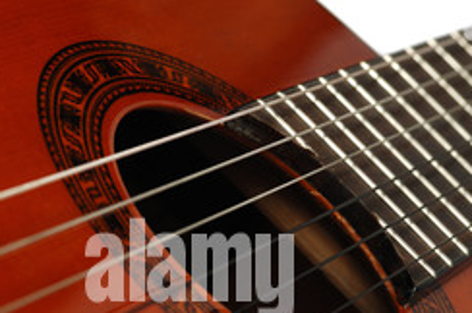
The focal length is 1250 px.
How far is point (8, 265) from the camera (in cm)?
23.0
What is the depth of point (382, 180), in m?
0.295
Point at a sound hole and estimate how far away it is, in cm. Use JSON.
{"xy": [273, 217], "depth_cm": 30.2}
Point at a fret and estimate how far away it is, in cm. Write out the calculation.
Position in the image: (376, 192)
Endpoints: (291, 99), (438, 273)
Apparent size = √((438 - 291)² + (273 - 99)²) = 228 px
Real size ≈ 5.3 cm
Depth = focal length · real size / apparent size = 1250 · 5.3 / 228 = 29.1 cm
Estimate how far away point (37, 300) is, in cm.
22.8
